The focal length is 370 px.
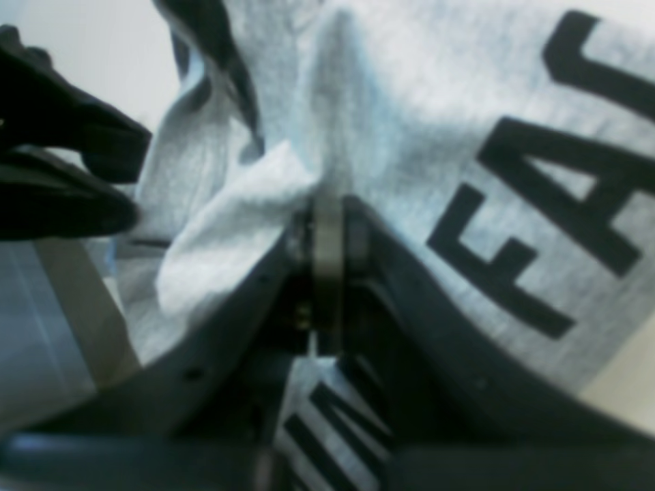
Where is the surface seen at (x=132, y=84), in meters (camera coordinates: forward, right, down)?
(0.262, -0.135, -0.112)

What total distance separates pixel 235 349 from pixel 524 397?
4.5 cm

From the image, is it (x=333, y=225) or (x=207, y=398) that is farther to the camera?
(x=333, y=225)

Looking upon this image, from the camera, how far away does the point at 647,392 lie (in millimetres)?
104

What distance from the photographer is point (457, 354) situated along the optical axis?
6.1cm

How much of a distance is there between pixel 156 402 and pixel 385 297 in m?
0.046

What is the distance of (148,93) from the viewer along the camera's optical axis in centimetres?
25.0

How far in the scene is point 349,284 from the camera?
9.0cm

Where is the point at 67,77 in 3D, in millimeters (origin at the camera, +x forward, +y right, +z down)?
(313, -215, -140)

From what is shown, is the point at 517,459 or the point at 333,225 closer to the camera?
the point at 517,459

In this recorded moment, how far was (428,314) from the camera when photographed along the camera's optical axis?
2.77 inches

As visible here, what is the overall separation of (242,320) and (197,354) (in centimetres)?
1.1

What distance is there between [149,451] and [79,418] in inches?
0.72

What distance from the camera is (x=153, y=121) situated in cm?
24.3

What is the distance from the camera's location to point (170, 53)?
243 millimetres

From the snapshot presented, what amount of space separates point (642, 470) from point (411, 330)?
0.036 m

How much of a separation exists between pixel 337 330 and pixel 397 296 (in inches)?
1.02

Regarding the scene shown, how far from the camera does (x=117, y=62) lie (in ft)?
0.903

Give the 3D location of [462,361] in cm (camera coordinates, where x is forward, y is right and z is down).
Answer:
(6.0, 2.2, 1.9)

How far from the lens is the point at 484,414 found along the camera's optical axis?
0.163 ft
